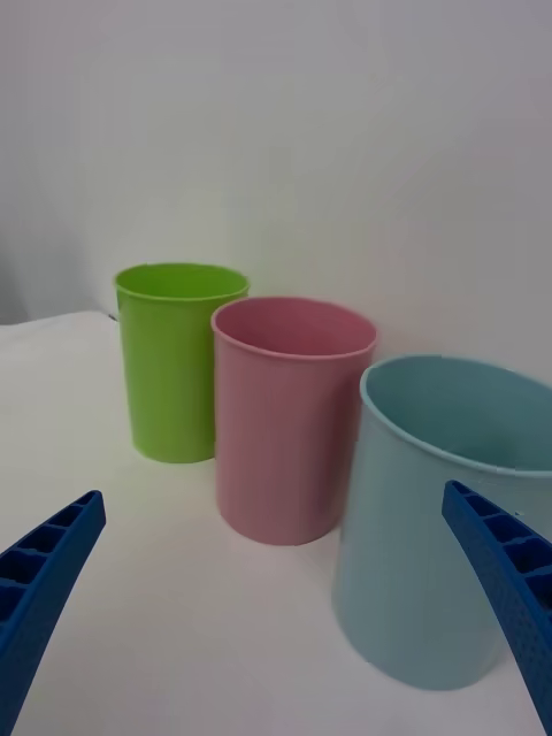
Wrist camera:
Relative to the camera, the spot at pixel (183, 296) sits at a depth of 24.9 in.
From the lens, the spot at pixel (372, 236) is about 19.6 in away.
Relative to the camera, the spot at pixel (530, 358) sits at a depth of 16.3 in.
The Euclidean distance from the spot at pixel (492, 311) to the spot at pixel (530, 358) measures 2.2 in.
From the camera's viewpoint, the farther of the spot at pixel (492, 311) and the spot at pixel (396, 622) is the spot at pixel (492, 311).
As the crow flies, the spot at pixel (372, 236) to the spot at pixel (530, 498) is 12.9 in.
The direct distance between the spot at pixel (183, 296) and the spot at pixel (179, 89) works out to 11.9 in.
